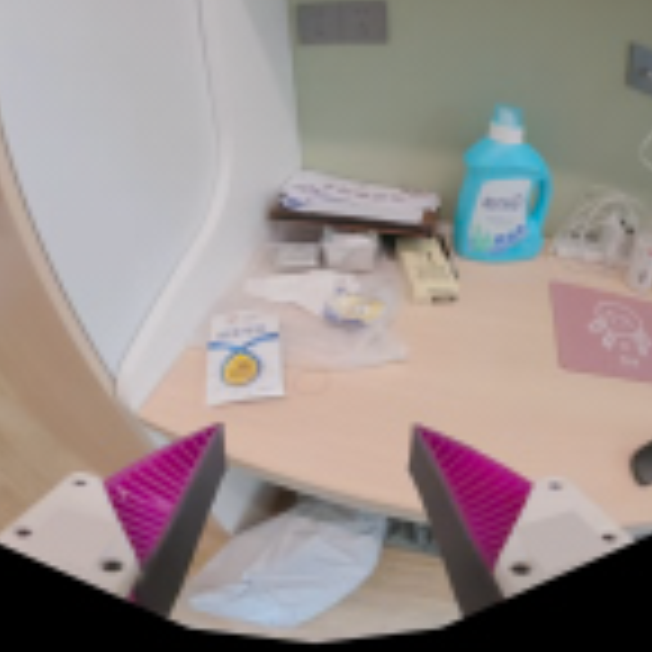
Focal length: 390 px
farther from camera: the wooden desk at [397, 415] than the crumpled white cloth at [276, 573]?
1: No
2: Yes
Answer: 1
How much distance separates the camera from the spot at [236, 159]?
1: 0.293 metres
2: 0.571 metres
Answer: 2
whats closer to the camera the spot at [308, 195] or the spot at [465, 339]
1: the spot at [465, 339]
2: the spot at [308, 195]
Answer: 1
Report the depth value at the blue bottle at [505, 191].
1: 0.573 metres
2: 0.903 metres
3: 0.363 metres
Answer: 1
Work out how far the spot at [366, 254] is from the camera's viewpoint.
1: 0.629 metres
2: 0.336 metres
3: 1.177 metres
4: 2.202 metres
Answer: 1
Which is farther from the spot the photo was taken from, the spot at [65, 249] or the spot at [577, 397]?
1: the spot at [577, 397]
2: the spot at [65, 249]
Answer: 1
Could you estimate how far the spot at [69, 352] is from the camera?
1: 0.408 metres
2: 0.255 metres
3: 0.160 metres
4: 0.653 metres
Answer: 1
